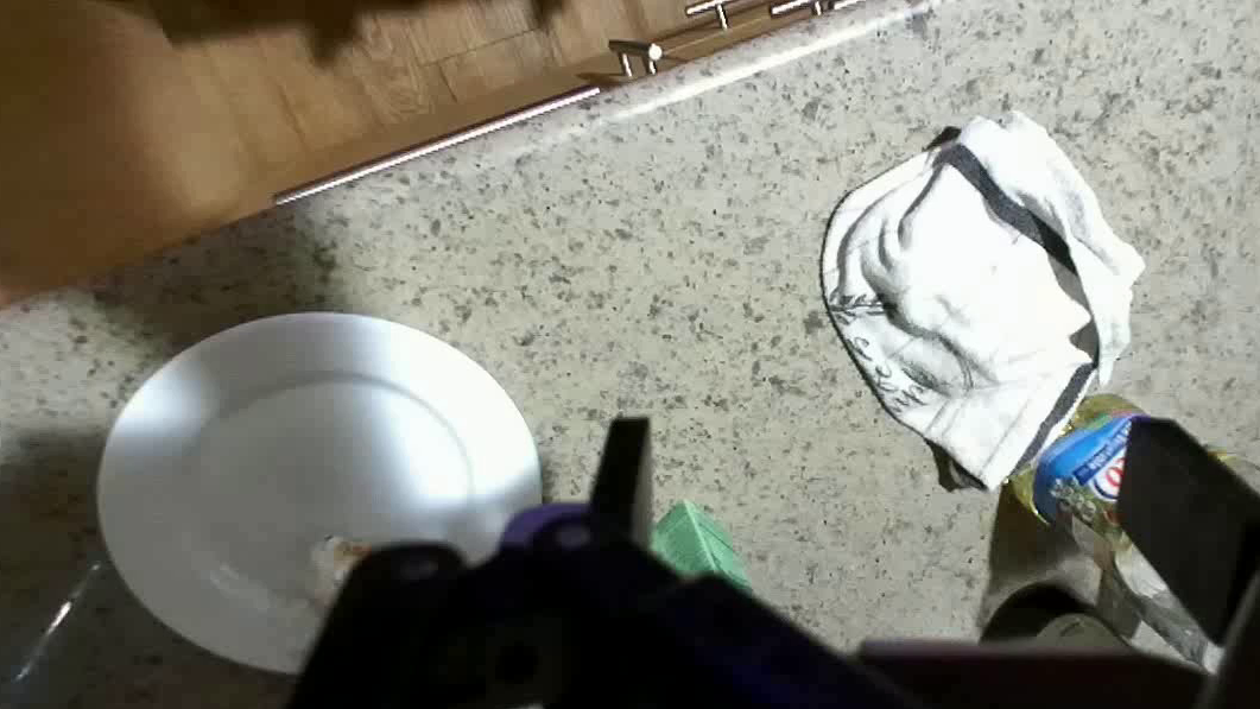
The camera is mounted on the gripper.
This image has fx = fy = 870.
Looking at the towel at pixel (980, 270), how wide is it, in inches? 6.6in or so.
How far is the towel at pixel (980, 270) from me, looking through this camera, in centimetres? 50.0cm.
